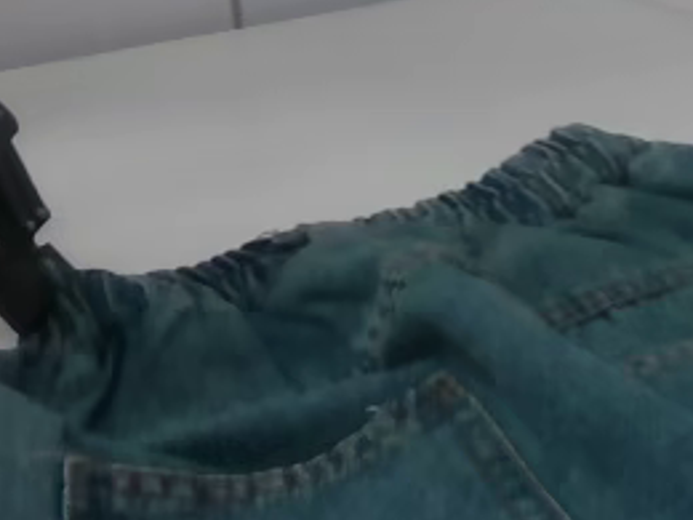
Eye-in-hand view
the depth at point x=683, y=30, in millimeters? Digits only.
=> 814
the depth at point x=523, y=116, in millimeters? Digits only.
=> 718
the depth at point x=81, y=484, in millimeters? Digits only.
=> 445
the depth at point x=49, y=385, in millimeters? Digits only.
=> 495
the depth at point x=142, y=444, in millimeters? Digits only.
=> 466
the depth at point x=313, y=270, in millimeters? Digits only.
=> 529
